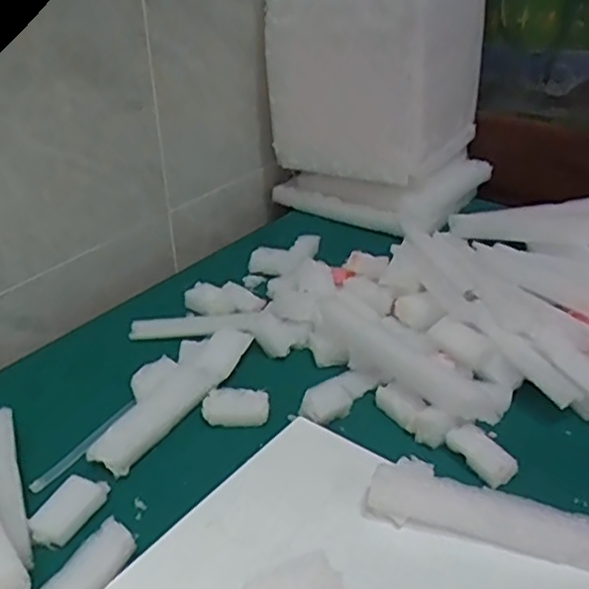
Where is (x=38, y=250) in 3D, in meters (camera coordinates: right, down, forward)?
(-0.255, -0.043, 0.675)

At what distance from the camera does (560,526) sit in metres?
0.434

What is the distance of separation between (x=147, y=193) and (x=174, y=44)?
0.163 m

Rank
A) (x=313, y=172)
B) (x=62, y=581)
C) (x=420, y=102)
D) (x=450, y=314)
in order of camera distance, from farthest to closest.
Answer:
(x=313, y=172), (x=420, y=102), (x=450, y=314), (x=62, y=581)

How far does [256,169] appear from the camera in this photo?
0.889m

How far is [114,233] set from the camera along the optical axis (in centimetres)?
74.4

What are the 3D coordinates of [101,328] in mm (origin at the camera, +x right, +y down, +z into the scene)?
(-199, 35, 697)

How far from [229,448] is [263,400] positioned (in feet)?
0.165

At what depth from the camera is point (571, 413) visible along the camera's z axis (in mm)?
557

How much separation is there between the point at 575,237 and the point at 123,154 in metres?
0.484

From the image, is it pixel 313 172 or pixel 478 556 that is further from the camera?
pixel 313 172

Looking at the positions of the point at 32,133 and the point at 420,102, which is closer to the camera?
the point at 32,133

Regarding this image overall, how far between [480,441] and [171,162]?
467 millimetres

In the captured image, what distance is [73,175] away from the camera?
68.0cm

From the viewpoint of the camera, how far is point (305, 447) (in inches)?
20.41

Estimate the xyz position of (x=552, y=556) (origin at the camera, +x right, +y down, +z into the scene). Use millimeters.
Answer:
(169, 172, 435)

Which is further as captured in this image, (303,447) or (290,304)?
(290,304)

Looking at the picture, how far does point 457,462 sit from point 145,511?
24.2 cm

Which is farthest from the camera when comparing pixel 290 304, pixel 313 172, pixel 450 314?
pixel 313 172

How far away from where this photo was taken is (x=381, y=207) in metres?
0.830

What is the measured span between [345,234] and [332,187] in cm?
6.9

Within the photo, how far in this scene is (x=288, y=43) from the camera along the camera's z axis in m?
0.778

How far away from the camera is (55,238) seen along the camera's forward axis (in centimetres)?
68.7
